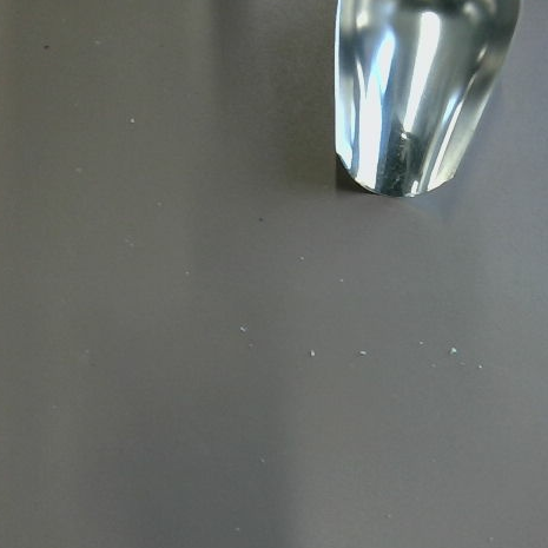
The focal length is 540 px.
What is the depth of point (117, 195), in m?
0.320
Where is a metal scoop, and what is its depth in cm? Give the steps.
Location: (420, 54)
Opposite edges: (336, 93), (489, 93)
Size in the image = 489 - 336 = 153 px
Physical size ≈ 8.3 cm
Depth = focal length · physical size / size in the image = 540 · 8.3 / 153 = 29.3 cm
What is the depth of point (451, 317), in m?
0.313
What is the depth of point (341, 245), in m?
0.317
